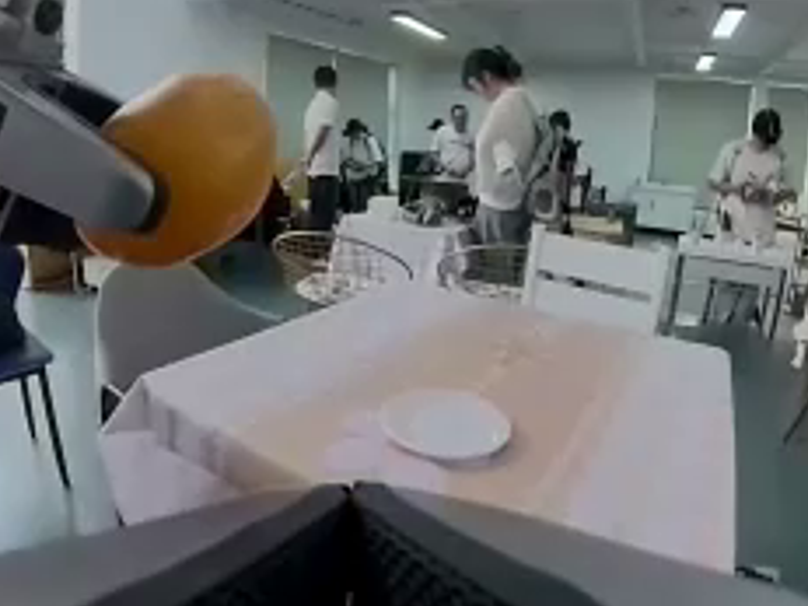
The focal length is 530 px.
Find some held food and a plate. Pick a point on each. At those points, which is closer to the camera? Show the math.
Held food: at (173, 166), depth ≈ 18.9 cm
Plate: at (445, 432), depth ≈ 58.5 cm
Compare the depths: 18.9 < 58.5
Closer to the camera: held food
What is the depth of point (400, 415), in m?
0.626
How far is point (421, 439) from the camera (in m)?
0.572
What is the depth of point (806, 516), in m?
1.367
